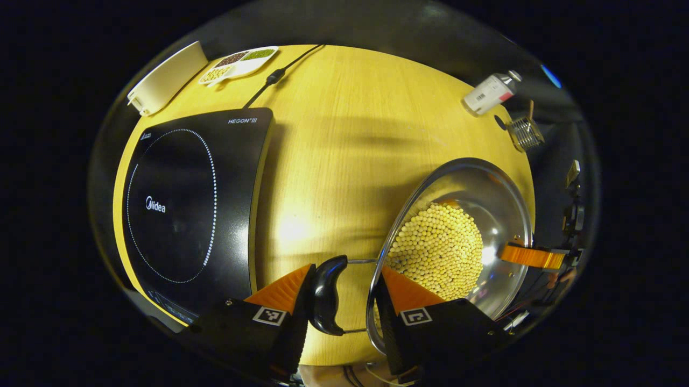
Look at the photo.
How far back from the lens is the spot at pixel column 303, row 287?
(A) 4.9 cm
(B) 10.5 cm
B

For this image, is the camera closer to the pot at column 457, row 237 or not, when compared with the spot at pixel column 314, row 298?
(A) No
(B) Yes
A

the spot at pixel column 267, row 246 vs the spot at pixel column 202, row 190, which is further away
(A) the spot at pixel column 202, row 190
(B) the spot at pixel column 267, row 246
B

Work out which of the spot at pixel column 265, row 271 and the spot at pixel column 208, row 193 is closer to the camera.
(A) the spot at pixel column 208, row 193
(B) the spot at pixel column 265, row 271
A

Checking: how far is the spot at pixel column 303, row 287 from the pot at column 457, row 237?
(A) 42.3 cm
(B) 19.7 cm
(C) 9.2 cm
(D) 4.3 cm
B

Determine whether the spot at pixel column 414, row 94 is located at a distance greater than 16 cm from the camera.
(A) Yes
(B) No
A

